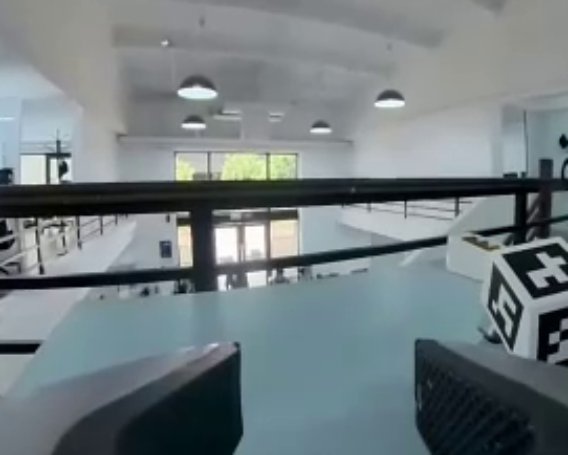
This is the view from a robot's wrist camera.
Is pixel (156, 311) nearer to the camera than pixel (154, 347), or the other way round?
pixel (154, 347)
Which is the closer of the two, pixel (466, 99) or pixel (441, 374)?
pixel (441, 374)
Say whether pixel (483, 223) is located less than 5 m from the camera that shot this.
yes
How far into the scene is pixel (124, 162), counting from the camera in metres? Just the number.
6.16
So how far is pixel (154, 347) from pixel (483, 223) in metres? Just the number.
4.01
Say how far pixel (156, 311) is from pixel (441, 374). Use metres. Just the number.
0.67
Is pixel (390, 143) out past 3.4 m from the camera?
yes
